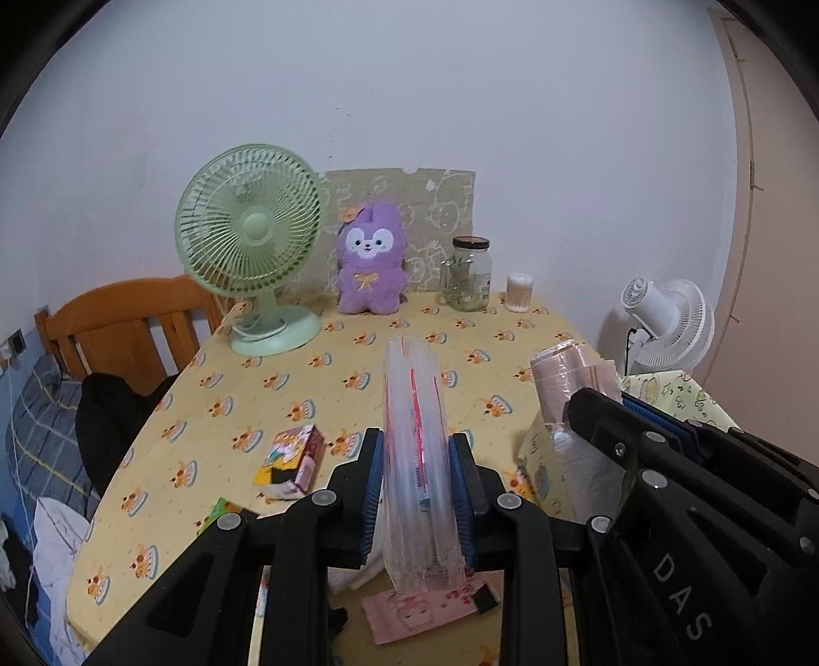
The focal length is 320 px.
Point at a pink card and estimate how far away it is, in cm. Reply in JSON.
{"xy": [410, 612], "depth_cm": 16.6}
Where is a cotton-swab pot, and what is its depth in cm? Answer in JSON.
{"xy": [520, 292], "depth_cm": 60.5}
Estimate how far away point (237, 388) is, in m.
0.40
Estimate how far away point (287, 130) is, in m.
0.49
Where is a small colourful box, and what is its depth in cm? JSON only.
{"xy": [295, 454], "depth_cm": 26.2}
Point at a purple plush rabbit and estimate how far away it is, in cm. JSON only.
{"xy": [370, 267], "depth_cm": 56.4}
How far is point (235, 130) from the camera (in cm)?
45.8
